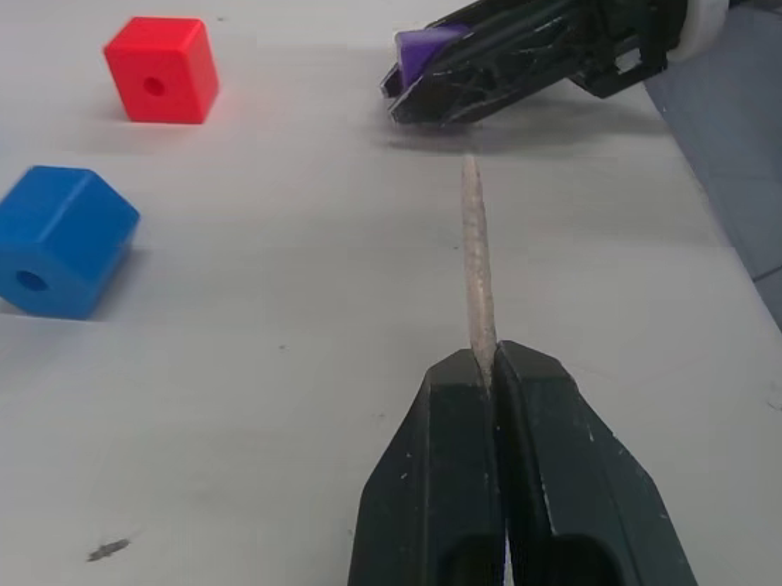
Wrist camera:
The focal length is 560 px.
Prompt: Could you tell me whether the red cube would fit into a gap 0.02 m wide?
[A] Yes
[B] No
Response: [B]

